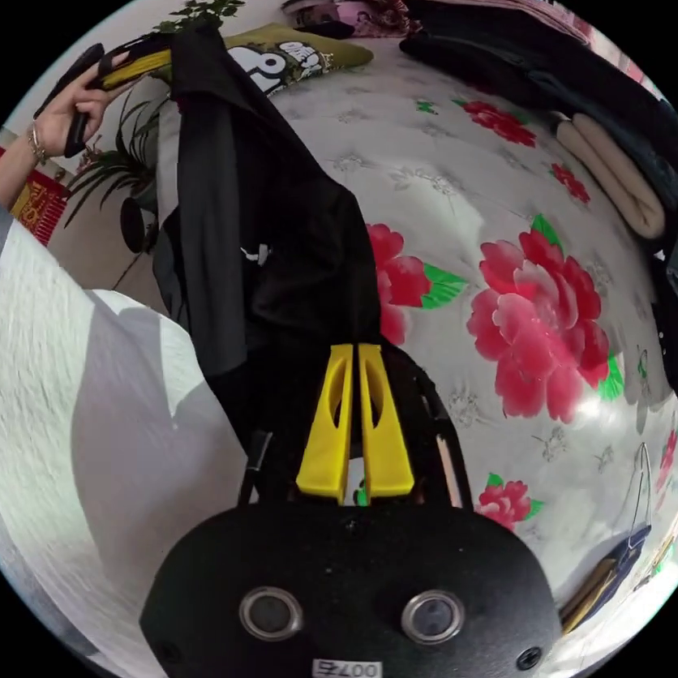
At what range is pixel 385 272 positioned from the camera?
0.224m

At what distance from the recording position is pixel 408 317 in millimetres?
214

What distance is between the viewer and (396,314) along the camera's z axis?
0.215 metres

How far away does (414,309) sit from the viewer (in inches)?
8.54
